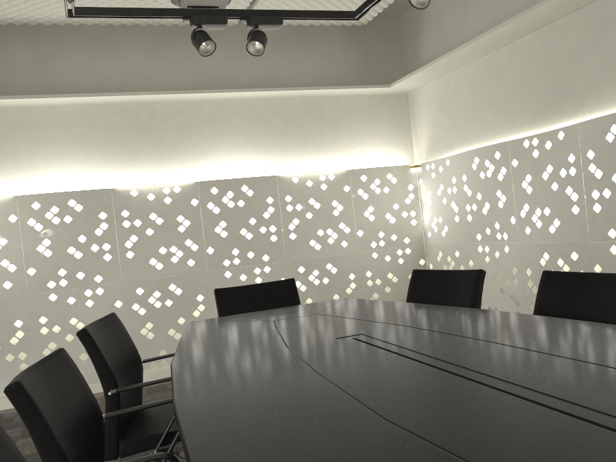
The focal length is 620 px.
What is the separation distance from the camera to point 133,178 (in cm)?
445

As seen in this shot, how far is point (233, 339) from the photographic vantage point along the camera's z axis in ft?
6.90

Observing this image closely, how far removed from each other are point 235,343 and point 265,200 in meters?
2.65

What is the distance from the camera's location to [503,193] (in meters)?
4.02

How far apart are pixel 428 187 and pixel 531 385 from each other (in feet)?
12.4

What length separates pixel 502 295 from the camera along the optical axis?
163 inches

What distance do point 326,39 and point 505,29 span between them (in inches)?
68.4

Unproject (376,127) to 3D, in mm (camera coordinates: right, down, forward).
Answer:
(565, -849, 5090)

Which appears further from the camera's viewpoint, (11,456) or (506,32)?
(506,32)

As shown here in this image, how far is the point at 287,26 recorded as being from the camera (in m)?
4.86

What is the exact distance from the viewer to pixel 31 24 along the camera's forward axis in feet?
13.1

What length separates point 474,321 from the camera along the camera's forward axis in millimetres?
1957

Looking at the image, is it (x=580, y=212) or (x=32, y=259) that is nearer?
(x=580, y=212)

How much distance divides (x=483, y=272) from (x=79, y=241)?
2799 millimetres

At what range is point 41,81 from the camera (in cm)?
427

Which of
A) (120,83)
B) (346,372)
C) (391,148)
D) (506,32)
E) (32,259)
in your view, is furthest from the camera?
(391,148)

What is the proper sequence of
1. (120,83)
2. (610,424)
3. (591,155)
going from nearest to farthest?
(610,424)
(591,155)
(120,83)

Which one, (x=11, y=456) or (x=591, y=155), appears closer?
(x=11, y=456)

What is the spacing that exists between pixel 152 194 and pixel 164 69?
941mm

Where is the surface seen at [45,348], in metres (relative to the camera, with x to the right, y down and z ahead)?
(-1.79, 0.81, 4.23)

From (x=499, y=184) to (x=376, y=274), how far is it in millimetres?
1300

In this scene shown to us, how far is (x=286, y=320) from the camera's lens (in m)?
2.41

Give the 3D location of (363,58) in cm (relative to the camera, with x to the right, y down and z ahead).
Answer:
(45, -141, 506)
